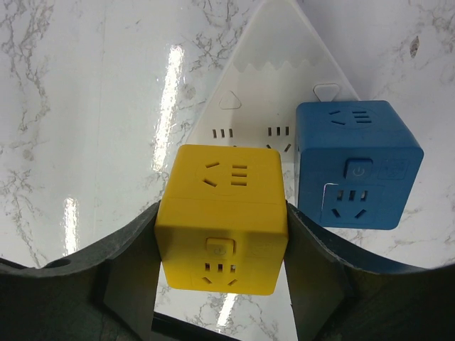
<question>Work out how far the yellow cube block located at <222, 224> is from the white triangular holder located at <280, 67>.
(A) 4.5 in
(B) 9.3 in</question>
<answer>(A) 4.5 in</answer>
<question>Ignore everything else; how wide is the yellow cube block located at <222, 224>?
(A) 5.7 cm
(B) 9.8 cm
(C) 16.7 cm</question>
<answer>(A) 5.7 cm</answer>
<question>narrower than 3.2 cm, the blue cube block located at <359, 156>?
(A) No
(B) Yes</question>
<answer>(A) No</answer>
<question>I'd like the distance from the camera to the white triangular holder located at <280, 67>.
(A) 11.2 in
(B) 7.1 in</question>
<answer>(B) 7.1 in</answer>
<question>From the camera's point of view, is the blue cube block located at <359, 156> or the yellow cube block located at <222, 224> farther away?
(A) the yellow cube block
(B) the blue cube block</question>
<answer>(B) the blue cube block</answer>
